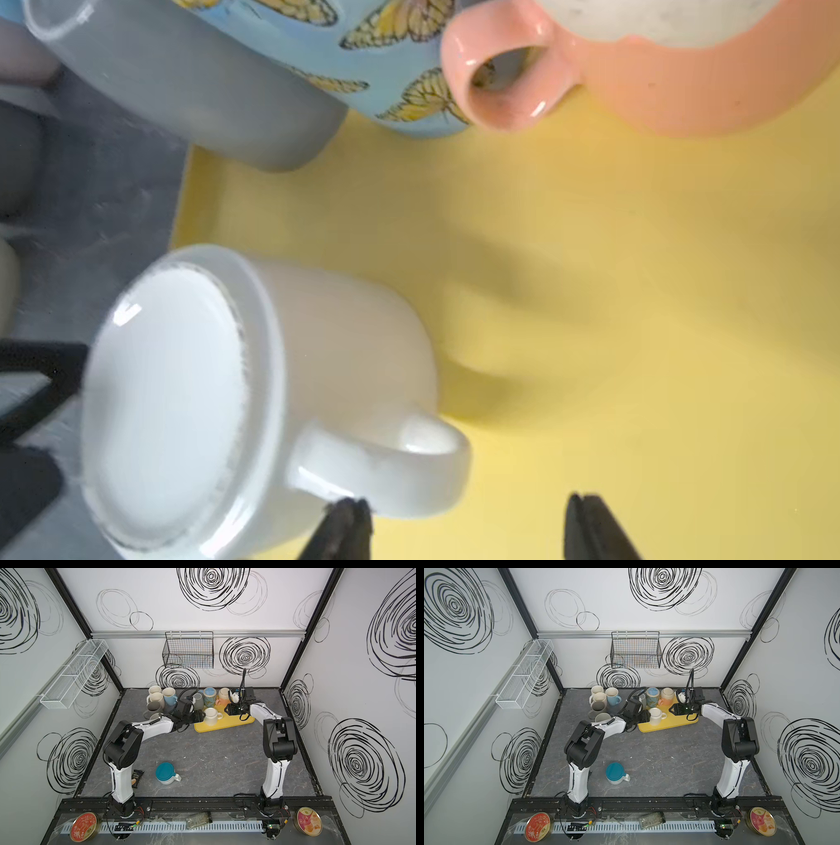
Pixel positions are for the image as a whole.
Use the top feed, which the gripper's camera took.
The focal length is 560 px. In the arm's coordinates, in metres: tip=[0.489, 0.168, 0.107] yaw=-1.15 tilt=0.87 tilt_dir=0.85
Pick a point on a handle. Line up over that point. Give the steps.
Handle: at (394, 456)
Going straight down, the gripper lands at: (589, 462)
Offset right in the image ≈ -0.035 m
Offset up in the image ≈ 0.006 m
Image right, in the arm's axes = (cos(yaw), sin(yaw)) = (cos(-1.15), sin(-1.15)) = (0.408, -0.913)
Image up, in the arm's axes = (-sin(yaw), cos(yaw)) = (0.913, 0.408)
Move = offset right × image right + offset up × image up = -0.035 × (0.408, -0.913) + 0.006 × (0.913, 0.408) = (-0.009, 0.034) m
Target = tip + move = (0.489, 0.168) + (-0.009, 0.034) = (0.480, 0.202) m
Distance to move = √((-0.009)² + 0.034²) = 0.035 m
Lined up before moving (within 0.02 m)? 0.035 ≥ 0.02, so no
